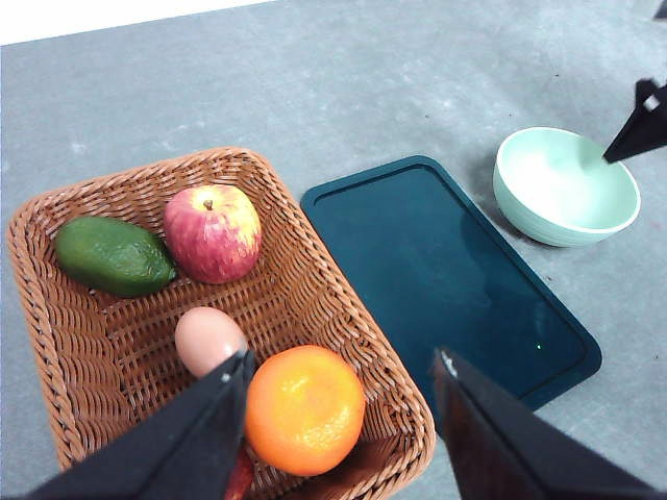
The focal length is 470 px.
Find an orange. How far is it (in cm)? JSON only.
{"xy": [304, 410], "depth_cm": 28.0}
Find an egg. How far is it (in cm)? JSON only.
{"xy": [210, 338], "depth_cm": 31.9}
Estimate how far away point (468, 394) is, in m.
0.099
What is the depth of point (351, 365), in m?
0.333
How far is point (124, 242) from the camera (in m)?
0.341
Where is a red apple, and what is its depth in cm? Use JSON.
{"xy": [212, 221], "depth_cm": 33.8}
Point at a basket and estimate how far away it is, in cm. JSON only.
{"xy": [109, 367], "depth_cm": 33.2}
